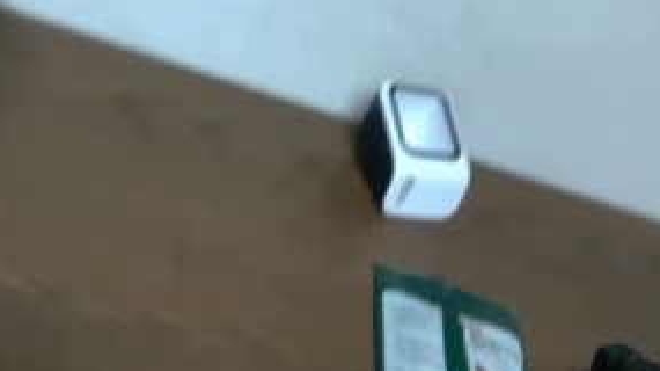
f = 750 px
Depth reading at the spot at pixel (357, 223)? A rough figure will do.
727 millimetres
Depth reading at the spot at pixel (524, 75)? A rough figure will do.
834 millimetres
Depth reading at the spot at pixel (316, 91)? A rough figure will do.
838 millimetres
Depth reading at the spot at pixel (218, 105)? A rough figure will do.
778 millimetres
